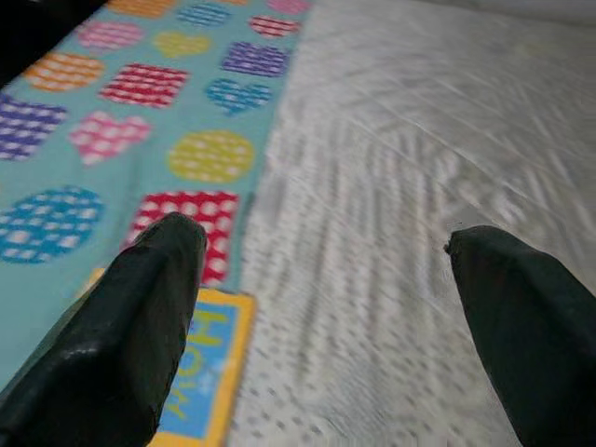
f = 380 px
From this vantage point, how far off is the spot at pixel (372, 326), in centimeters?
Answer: 43.5cm
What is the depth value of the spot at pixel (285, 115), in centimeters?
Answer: 70.0cm
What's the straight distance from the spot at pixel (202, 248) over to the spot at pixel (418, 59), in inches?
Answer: 38.2in
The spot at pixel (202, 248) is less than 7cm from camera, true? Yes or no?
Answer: No
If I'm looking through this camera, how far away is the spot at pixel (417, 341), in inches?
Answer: 16.8in
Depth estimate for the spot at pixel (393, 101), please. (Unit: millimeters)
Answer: 772mm
